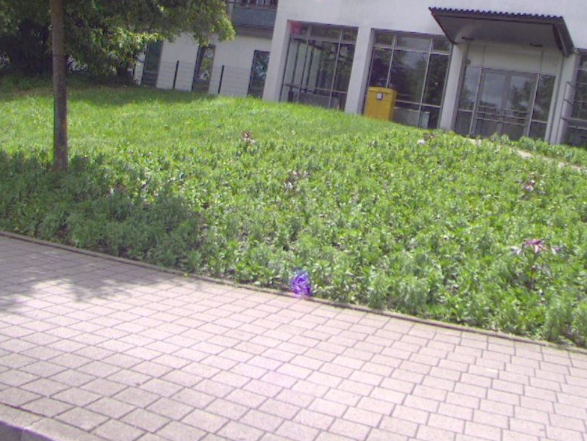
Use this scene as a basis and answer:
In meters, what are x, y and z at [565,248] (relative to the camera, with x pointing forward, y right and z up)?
(8.26, 3.01, -0.29)

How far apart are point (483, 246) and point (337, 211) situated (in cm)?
177

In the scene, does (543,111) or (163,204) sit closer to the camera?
(163,204)

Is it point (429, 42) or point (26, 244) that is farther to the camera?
point (429, 42)

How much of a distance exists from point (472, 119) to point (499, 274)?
64.9 feet

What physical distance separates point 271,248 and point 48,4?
222 inches

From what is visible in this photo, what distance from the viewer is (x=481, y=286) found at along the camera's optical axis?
7.13 metres

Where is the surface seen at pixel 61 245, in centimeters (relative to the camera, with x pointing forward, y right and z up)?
(760, -238, -24)

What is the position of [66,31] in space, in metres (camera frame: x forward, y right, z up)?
(10.78, -3.40, 2.70)

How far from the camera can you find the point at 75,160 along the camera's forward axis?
11.1 meters

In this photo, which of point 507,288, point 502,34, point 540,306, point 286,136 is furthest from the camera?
point 502,34

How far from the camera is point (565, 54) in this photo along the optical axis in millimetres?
24030

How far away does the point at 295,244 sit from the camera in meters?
8.24

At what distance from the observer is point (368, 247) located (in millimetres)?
8159

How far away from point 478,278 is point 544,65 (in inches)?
777

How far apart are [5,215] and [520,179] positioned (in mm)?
8015

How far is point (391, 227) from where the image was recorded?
931 centimetres

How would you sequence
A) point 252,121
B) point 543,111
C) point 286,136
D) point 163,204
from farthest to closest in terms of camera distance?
point 543,111 → point 252,121 → point 286,136 → point 163,204

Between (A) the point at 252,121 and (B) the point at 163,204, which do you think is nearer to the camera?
(B) the point at 163,204

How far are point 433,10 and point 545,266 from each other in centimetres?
1815

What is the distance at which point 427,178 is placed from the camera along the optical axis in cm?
1191

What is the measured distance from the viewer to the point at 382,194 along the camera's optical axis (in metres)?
10.3

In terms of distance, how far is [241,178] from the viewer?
1115 centimetres
